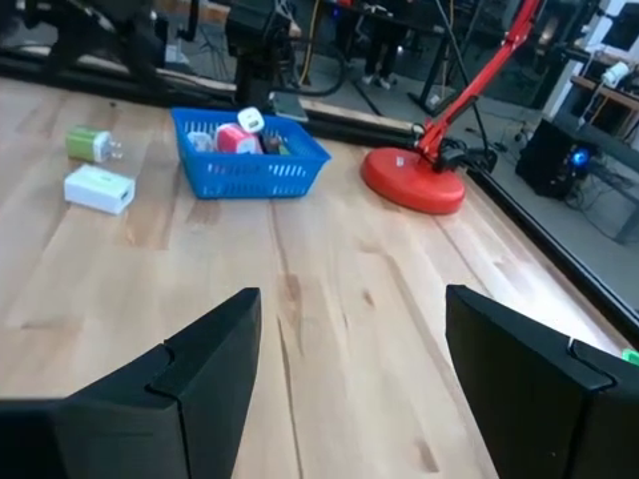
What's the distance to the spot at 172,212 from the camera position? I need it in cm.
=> 41.1 centimetres
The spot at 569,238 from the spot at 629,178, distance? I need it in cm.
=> 86.7 centimetres
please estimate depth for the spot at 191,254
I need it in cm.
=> 36.7 centimetres
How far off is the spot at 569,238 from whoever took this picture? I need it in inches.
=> 107.6 inches
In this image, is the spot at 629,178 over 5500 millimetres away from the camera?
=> nope
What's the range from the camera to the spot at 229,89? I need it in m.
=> 0.687 metres
